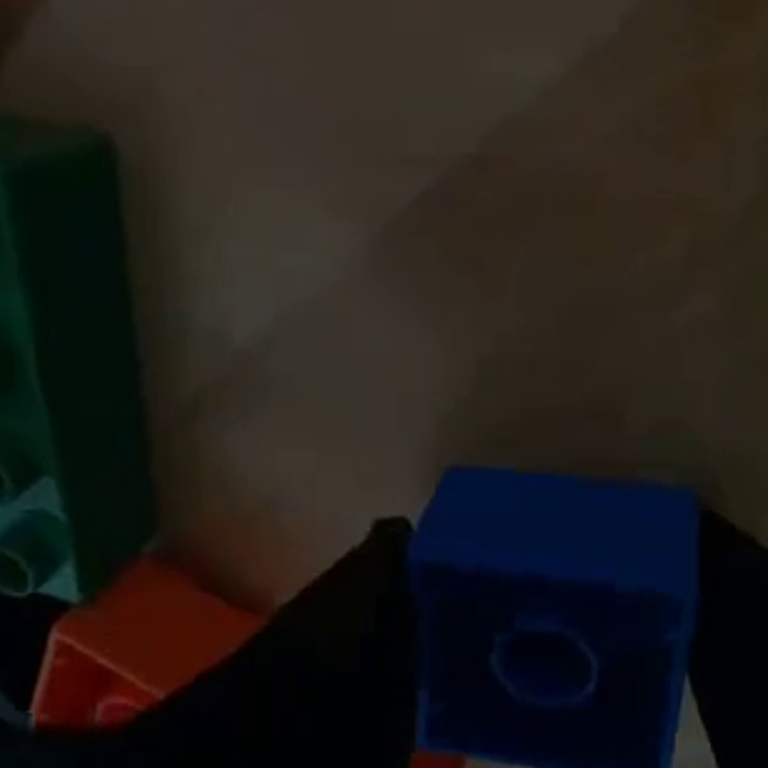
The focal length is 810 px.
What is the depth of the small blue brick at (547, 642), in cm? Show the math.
True span: about 3.5 cm
Edges: (536, 766), (564, 475)
Apparent span = sqrt((564 - 536)^2 + (766 - 475)^2) = 292 px
Distance = focal length * true span / apparent span = 810 * 3.5 / 292 = 9.7 cm
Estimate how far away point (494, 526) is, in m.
0.093
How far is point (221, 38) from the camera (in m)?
0.092
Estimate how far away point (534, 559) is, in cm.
8.8
